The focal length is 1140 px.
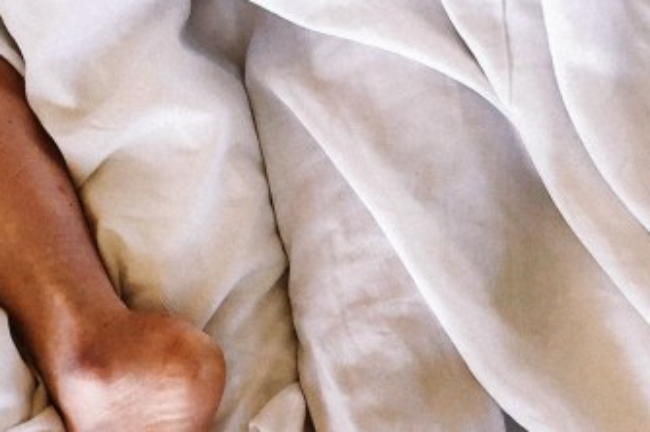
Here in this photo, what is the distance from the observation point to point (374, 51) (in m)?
0.72

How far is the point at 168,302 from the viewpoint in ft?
2.33

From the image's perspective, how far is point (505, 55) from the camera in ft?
2.18

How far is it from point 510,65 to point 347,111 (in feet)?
0.35

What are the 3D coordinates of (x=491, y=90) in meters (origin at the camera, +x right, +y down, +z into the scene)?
(0.10, -0.07, 0.67)

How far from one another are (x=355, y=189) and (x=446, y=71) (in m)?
0.09

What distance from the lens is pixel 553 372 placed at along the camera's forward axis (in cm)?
65

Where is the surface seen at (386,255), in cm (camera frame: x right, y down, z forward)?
(4, 2, 69)

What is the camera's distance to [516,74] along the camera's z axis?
0.66 m

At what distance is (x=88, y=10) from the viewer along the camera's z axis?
0.71 m

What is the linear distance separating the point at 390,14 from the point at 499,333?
0.65 ft

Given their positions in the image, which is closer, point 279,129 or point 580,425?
point 580,425

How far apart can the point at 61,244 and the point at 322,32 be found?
0.69ft

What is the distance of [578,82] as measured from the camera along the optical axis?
2.10 ft

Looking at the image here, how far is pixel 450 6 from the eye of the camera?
0.67 metres

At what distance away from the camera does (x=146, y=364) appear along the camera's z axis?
66 cm

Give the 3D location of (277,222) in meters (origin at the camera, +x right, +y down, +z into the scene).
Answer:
(-0.03, 0.00, 0.74)

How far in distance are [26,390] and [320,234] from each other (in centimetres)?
21

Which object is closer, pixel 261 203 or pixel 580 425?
pixel 580 425

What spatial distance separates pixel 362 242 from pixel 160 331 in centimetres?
13
